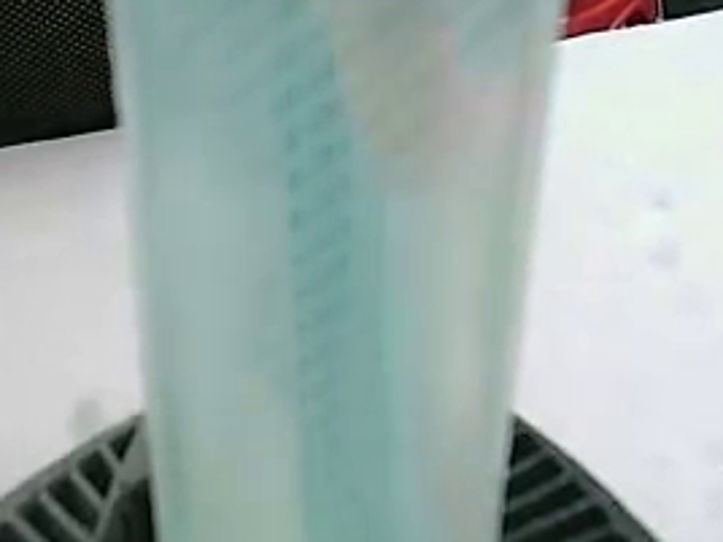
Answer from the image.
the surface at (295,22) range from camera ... 8.0 cm
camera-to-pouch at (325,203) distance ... 8.7 cm
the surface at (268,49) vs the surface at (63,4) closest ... the surface at (268,49)
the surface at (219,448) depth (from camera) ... 10.1 cm
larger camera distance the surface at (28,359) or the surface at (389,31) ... the surface at (28,359)
